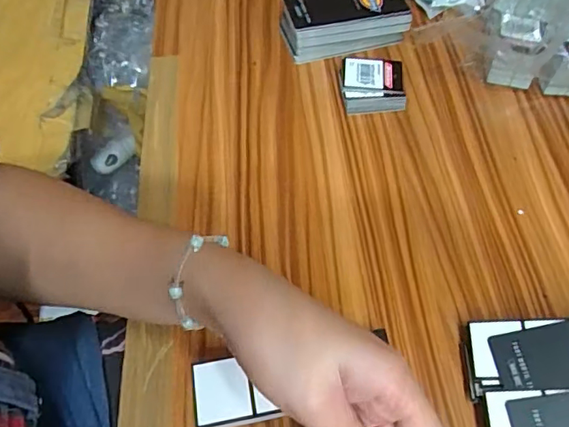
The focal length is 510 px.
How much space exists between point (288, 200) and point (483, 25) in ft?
0.829

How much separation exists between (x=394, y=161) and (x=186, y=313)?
230mm

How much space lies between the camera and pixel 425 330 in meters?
0.340

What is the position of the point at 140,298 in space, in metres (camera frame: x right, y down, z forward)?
(-0.075, 0.044, 0.269)

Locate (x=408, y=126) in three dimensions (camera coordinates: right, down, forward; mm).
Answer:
(108, -75, 439)

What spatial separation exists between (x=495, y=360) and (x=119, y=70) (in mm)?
423

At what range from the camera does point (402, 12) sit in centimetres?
45.5

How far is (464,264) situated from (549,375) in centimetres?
9.9

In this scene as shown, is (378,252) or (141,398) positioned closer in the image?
(141,398)

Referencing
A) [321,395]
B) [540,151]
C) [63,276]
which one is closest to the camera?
[321,395]

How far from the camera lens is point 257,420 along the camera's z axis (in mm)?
309

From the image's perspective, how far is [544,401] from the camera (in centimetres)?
28.8

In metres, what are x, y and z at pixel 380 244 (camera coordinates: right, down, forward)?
(0.071, 0.023, 0.376)

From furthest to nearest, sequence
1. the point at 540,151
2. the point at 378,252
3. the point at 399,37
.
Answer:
the point at 399,37
the point at 540,151
the point at 378,252

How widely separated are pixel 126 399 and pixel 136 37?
38.5 centimetres

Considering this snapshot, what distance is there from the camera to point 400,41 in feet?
1.596

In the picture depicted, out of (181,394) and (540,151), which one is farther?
(540,151)

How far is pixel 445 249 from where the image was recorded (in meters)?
0.377

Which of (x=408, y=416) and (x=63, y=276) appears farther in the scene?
(x=63, y=276)

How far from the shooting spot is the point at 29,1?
522 millimetres

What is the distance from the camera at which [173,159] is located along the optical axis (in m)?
0.419

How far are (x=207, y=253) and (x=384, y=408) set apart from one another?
4.32 inches

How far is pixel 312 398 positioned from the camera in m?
0.213
